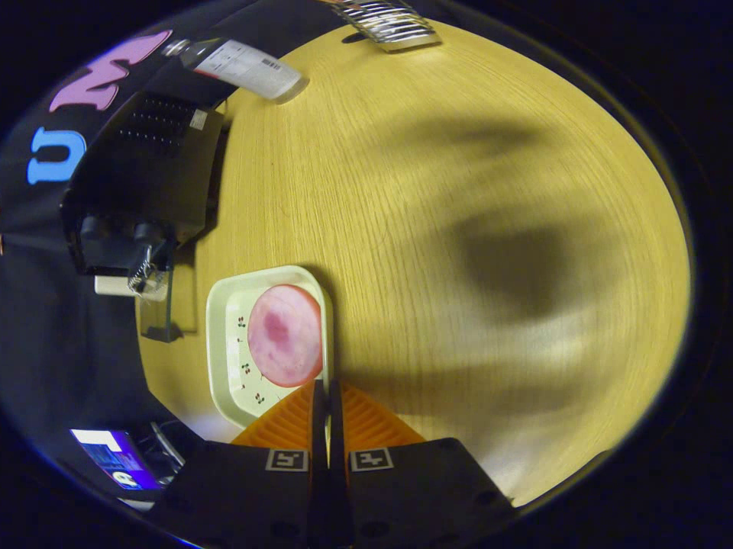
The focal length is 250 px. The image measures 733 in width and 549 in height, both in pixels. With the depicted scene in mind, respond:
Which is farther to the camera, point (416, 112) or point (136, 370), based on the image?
point (136, 370)

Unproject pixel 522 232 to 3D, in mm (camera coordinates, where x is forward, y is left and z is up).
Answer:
(106, -79, 24)

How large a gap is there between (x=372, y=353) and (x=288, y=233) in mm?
120

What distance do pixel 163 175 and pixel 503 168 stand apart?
302mm

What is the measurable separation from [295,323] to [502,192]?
0.506ft

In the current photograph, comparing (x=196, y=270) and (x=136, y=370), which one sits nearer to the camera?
(x=196, y=270)

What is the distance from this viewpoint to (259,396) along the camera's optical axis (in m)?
0.18

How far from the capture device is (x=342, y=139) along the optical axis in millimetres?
163

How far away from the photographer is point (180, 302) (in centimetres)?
30.3

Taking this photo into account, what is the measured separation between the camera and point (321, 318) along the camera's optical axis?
142 mm

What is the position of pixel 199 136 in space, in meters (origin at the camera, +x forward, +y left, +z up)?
(0.223, 0.205, 0.215)

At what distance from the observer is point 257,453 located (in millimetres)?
56

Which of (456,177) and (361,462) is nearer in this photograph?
(361,462)

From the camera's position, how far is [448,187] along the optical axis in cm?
12.6

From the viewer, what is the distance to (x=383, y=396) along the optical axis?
141 millimetres

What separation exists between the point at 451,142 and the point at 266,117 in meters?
0.22

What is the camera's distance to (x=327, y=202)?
0.549 ft

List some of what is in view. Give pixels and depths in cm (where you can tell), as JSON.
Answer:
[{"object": "wooden table", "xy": [440, 190], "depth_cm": 12.8}, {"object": "shiny metal rack", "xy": [392, 22]}, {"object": "cream tray", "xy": [227, 357], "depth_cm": 20.3}, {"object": "white label", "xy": [247, 68]}, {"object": "black toaster oven", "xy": [146, 171], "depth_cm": 16.2}, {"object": "lit screen", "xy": [113, 457]}]
